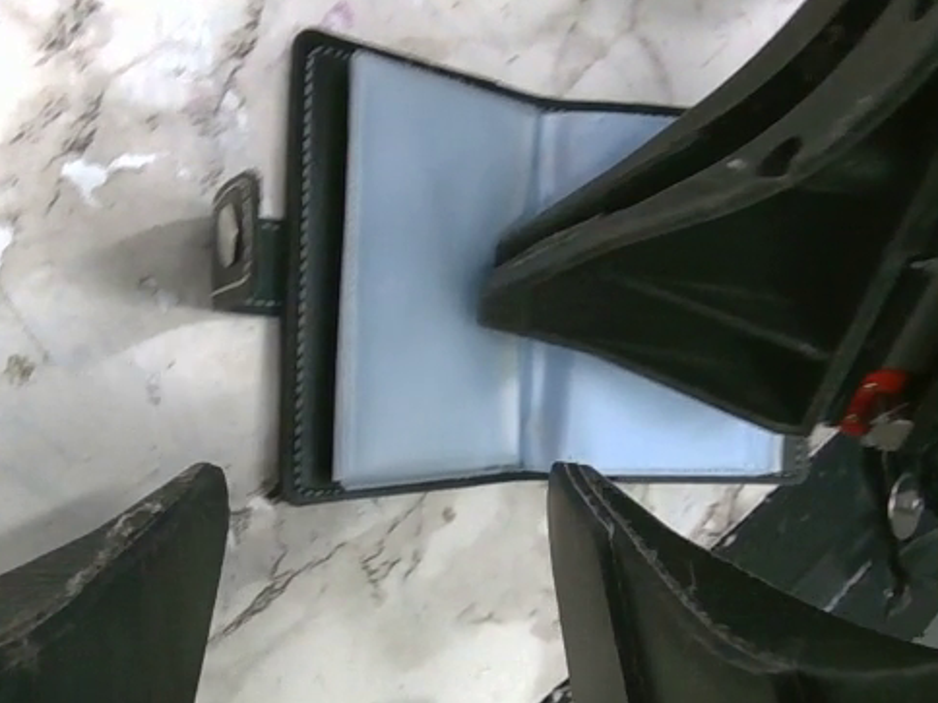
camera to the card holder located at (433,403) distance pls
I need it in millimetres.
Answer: It's about 208 millimetres away.
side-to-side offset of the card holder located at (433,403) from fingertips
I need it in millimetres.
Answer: 8 millimetres to the right, more or less.
